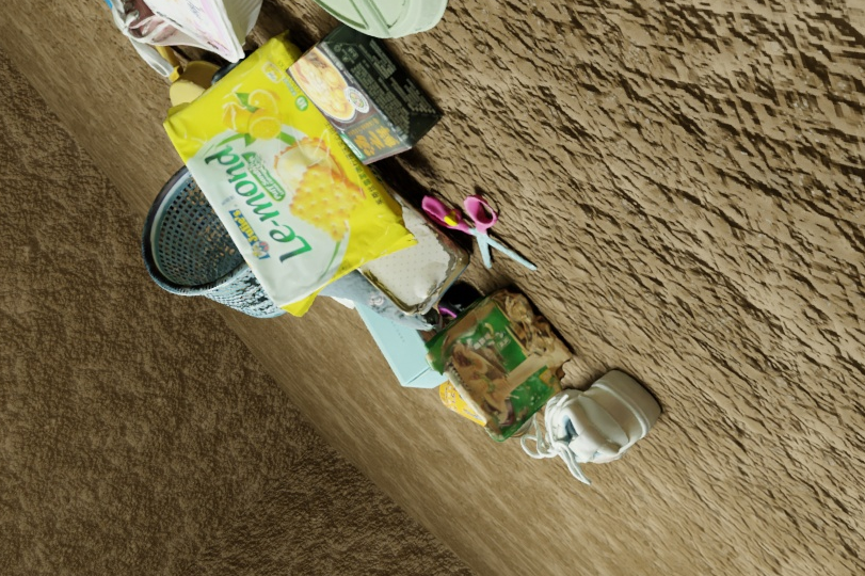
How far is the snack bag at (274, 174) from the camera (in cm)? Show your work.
Endpoints: (229, 71), (356, 270)
Physical size ≈ 22.6 cm
Apparent size = √((356 − 229)² + (270 − 71)²) = 236 px
Focal length ≈ 980 px
Depth = focal length × physical size / apparent size = 980 × 22.6 / 236 = 93.8 cm
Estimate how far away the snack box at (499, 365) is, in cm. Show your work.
Endpoints: (445, 405), (548, 321)
Physical size ≈ 13.3 cm
Apparent size = √((548 − 445)² + (405 − 321)²) = 133 px
Depth = focal length × physical size / apparent size = 980 × 13.3 / 133 = 98.0 cm
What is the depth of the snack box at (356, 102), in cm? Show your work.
Endpoints: (320, 40), (411, 148)
Physical size ≈ 12.1 cm
Apparent size = √((411 − 320)² + (148 − 40)²) = 141 px
Depth = focal length × physical size / apparent size = 980 × 12.1 / 141 = 84.1 cm
